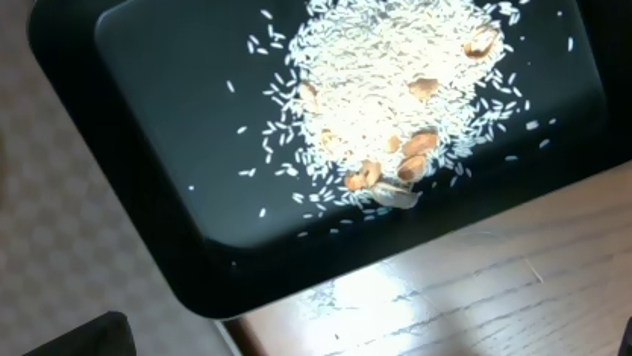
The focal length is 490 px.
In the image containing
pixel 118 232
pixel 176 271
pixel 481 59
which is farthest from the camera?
pixel 118 232

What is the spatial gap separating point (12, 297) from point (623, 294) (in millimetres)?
386

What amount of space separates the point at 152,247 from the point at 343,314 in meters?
0.123

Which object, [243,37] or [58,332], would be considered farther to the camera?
[58,332]

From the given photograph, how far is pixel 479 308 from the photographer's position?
0.991 ft

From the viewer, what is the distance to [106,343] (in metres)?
0.098

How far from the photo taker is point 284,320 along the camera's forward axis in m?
0.319

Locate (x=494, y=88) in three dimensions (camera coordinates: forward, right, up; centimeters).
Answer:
(26.3, 9.9, 4.9)

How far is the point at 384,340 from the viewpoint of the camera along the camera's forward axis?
315 mm

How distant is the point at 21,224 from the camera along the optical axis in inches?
12.48

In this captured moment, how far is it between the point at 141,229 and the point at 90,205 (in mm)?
59

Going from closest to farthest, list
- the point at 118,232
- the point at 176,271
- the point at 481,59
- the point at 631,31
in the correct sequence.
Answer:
the point at 631,31 < the point at 481,59 < the point at 176,271 < the point at 118,232

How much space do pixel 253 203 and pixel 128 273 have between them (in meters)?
0.093

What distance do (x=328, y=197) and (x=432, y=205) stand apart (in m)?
0.061

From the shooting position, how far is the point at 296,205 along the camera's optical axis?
0.294 m

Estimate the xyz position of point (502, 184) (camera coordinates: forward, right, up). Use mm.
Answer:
(270, 106, -3)

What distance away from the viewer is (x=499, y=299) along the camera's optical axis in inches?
11.76

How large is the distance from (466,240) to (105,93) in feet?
0.729

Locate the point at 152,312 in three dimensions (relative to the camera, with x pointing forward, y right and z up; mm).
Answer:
(324, -103, -86)

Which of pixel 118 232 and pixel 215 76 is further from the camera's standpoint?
pixel 118 232

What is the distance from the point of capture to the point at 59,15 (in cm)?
25.4

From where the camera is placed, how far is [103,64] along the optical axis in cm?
28.3
